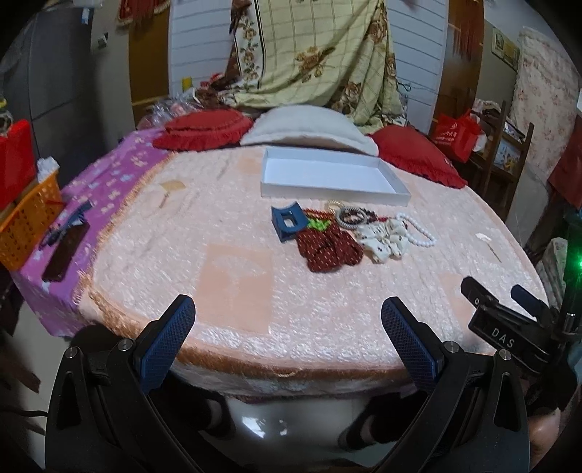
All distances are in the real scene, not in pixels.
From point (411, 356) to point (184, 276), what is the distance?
28.5 cm

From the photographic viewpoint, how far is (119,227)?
34.6 centimetres

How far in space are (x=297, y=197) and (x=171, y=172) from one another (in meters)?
0.347

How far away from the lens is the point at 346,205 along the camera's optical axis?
0.442 m

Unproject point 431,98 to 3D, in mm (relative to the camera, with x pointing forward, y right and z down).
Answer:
(1038, 948, -920)

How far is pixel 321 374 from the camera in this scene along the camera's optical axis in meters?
0.216

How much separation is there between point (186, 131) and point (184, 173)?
21.0cm

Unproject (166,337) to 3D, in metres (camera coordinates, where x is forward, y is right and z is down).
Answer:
(0.077, -0.050, 0.041)

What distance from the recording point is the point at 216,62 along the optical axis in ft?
3.250

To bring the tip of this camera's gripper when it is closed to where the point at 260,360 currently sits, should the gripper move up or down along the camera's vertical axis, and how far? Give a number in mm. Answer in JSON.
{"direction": "down", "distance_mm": 98}

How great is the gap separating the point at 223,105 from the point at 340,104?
60.5 centimetres

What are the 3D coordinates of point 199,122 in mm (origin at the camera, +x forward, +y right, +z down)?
(624, -289, -378)

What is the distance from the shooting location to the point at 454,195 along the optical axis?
557 mm

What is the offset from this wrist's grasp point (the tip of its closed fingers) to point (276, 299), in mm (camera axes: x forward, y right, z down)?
(141, -14, 41)

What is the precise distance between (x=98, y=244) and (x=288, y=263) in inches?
13.46

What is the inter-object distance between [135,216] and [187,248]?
169 mm

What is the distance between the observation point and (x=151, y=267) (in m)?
0.285

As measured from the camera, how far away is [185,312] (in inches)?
3.78

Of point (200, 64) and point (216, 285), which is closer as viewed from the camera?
point (216, 285)

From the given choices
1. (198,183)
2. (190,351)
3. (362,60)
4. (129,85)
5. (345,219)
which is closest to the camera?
(190,351)

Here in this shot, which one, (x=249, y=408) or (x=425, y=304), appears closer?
(x=425, y=304)

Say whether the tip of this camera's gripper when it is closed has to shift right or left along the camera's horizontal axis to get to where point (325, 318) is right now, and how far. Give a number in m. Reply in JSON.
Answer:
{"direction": "right", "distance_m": 0.045}

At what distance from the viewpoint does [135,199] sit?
16.42 inches

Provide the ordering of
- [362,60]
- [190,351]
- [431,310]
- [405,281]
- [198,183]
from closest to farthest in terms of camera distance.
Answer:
[190,351] → [431,310] → [405,281] → [198,183] → [362,60]

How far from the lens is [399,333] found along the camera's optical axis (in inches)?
3.41

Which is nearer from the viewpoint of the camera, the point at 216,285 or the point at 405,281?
the point at 216,285

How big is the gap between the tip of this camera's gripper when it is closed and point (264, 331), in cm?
13.1
